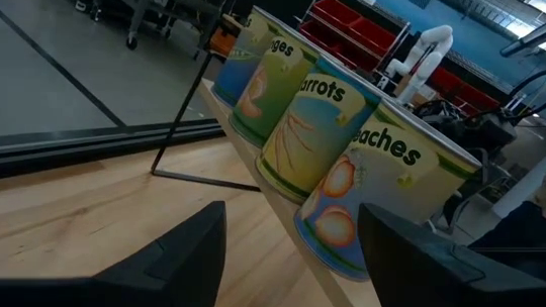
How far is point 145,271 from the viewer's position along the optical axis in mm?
61

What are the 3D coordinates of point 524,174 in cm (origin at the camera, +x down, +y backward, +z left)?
(23.3, -365.6, -281.6)

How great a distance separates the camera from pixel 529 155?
3.65 metres

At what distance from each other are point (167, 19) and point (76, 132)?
246.1 cm

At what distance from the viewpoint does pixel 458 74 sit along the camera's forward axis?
3.45m

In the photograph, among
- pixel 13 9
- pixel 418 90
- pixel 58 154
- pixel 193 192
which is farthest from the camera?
pixel 13 9

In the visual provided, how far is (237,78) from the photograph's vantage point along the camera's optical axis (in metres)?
0.34

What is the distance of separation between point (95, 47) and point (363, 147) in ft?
10.92

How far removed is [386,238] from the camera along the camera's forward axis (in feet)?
0.28

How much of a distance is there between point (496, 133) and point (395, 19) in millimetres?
3258

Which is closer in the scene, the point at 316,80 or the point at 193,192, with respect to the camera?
the point at 316,80

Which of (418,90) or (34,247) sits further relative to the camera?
(418,90)

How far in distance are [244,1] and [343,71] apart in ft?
12.19

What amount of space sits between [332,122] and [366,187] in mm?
61

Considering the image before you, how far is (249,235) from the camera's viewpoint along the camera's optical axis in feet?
1.43

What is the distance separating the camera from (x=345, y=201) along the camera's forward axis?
19.0cm

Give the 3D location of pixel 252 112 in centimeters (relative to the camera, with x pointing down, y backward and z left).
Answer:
(-3.7, -29.8, 1.9)

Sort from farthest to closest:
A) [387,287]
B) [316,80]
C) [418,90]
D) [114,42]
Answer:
[114,42], [418,90], [316,80], [387,287]

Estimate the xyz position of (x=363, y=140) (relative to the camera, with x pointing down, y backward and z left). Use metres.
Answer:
(-0.007, -0.191, -0.052)

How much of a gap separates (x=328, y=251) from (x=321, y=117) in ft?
0.30

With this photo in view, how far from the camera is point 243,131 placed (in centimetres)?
30.3

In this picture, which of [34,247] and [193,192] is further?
[193,192]

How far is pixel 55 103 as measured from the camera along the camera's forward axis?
1923 millimetres
